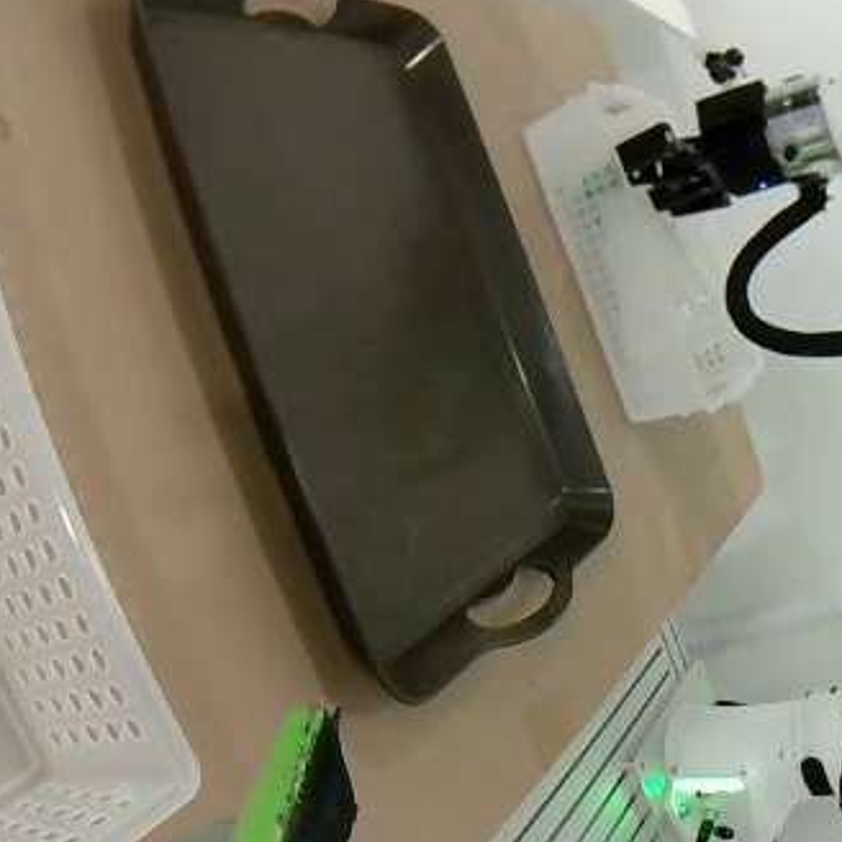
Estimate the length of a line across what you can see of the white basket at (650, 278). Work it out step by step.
Actual size: about 27.5 cm
Edges: (581, 95), (703, 408)
Size in pixels = sqrt((703 - 581)^2 + (408 - 95)^2) = 336 px
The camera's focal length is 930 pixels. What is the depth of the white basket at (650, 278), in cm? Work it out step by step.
Depth = focal length * actual size / size in pixels = 930 * 27.5 / 336 = 76.1 cm
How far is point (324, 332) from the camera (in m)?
0.47
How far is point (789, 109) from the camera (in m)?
0.70
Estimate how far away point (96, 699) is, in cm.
26.0
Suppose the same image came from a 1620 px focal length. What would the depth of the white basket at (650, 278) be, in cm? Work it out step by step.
Depth = focal length * actual size / size in pixels = 1620 * 27.5 / 336 = 132.6 cm
